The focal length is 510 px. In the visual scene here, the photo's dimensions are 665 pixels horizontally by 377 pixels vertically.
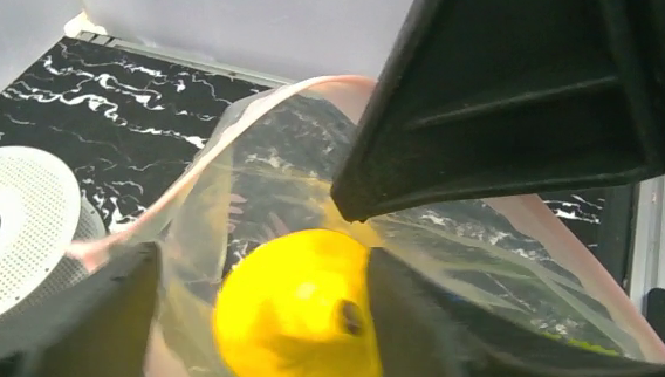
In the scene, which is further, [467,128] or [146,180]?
[146,180]

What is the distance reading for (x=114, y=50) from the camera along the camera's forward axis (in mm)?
664

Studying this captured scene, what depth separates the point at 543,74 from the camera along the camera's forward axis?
119 mm

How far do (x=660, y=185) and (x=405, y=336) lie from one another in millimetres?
498

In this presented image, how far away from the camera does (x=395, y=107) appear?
0.132m

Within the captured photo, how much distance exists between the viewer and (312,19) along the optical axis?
585 mm

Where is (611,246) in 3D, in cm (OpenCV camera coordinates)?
(24.2, 5.1, 47.2)

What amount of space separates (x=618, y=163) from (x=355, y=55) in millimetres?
504

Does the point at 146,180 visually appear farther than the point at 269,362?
Yes

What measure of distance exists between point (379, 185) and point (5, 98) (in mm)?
646

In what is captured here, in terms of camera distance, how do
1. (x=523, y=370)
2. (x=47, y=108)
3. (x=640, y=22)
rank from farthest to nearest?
(x=47, y=108) > (x=640, y=22) > (x=523, y=370)

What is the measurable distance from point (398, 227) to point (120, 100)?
528 mm

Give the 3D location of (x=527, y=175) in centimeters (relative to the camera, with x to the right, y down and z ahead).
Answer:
(4.7, -0.3, 13.2)

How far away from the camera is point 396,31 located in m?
0.554

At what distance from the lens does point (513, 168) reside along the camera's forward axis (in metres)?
0.134

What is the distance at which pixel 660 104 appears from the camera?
4.19 inches

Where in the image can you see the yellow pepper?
(295,316)

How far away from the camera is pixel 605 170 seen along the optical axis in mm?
121
